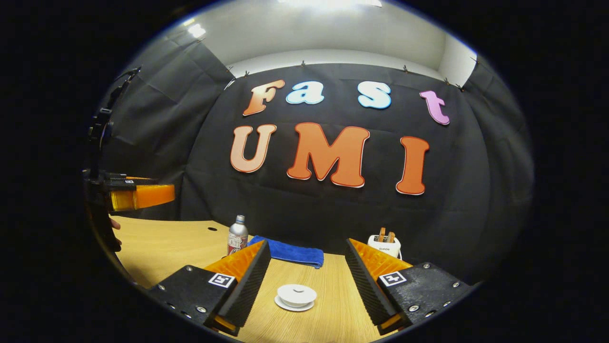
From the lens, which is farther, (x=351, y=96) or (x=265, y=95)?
(x=265, y=95)

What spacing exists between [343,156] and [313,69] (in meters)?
0.861

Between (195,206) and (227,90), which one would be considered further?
(227,90)

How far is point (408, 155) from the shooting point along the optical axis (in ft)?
1.968

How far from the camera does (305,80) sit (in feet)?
2.878

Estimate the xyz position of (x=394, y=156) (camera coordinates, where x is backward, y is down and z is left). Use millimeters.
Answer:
(-625, -102, -421)

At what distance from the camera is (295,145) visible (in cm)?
77.8

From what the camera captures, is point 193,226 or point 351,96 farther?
point 351,96

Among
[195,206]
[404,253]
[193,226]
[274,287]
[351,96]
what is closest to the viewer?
[274,287]

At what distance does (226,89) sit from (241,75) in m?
0.287

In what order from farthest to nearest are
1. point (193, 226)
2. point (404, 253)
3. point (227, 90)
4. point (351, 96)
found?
point (227, 90), point (351, 96), point (193, 226), point (404, 253)

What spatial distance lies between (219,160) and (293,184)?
55.3 centimetres

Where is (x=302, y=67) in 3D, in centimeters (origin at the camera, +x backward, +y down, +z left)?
(-92.5, -98.9, 2.6)

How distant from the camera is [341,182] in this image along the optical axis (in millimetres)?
686

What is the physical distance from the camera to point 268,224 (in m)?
0.748

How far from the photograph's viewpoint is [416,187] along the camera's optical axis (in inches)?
22.45

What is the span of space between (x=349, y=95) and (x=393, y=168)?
0.553 meters

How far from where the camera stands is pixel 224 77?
979 mm

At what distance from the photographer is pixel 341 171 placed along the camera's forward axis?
69.0cm

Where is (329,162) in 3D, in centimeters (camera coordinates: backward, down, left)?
(-71.1, -7.4, -11.3)

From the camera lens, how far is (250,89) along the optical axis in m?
0.973

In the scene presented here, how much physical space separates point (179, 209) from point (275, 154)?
881mm

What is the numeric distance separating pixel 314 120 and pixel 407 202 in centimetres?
67.2
